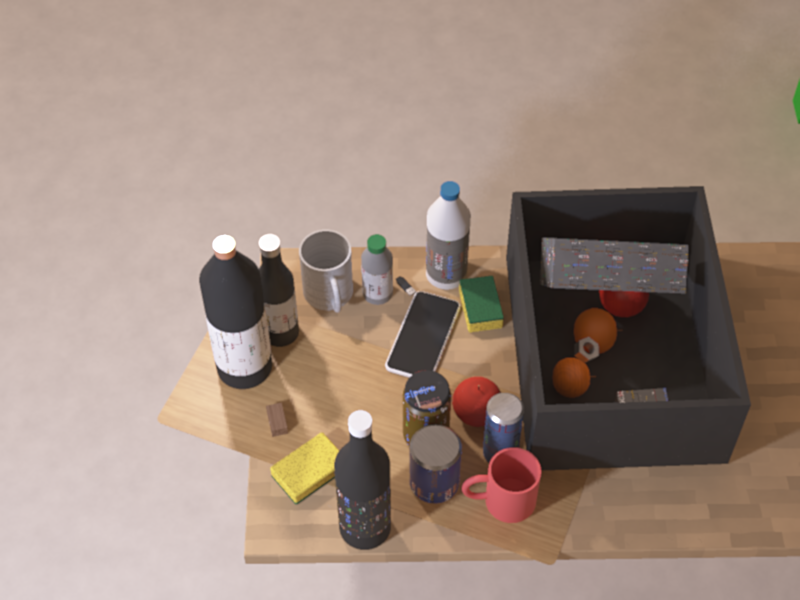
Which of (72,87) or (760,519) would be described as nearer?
(760,519)

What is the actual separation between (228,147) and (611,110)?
952 mm

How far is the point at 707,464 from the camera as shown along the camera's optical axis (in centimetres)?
210.4

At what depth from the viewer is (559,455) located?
206.3 cm

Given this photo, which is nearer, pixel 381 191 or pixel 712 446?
pixel 712 446

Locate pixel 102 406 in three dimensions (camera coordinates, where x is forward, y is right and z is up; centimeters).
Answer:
(300.1, -63.5, -22.7)

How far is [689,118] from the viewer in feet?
11.422

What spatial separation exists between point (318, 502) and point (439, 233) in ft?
1.489

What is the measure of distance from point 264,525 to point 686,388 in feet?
2.237

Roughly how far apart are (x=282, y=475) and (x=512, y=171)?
1.501m

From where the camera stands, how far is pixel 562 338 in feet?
7.328

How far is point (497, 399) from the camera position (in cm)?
201.5

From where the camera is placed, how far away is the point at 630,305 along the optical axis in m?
2.202

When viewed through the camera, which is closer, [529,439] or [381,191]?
[529,439]

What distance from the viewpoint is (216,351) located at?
212.1cm

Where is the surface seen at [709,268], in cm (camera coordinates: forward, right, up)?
(213.4, 47.0, 4.8)

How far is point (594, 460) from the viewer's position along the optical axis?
6.824ft
